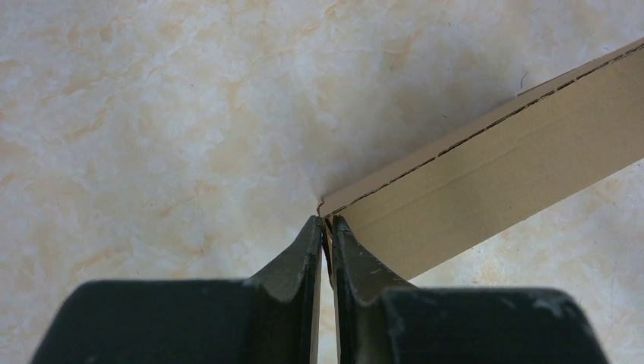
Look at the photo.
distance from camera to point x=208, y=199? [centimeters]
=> ~36.9 cm
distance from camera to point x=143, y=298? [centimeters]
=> ~3.3 cm
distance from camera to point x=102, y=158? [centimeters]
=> ~37.0 cm
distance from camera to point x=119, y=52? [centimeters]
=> ~37.6 cm
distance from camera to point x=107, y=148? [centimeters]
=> ~37.0 cm
